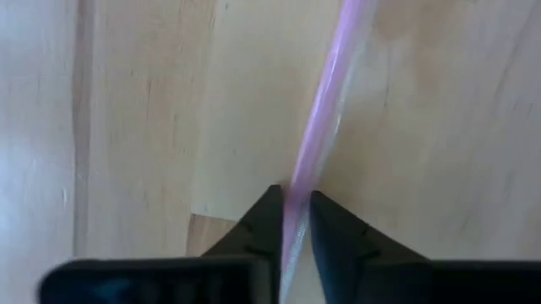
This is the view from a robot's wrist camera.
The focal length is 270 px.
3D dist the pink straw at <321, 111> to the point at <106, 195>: 6.5 cm.
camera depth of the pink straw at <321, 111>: 6.9 cm.
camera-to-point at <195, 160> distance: 7.4 cm.
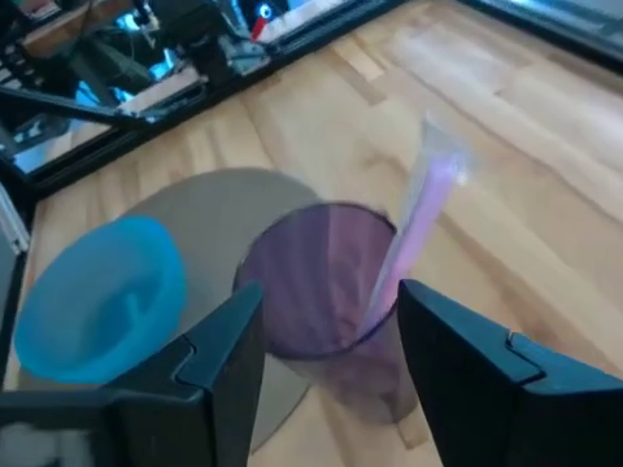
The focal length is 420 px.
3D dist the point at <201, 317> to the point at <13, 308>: 29.3 cm.
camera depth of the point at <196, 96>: 67.1 cm.
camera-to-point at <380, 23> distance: 65.5 cm.
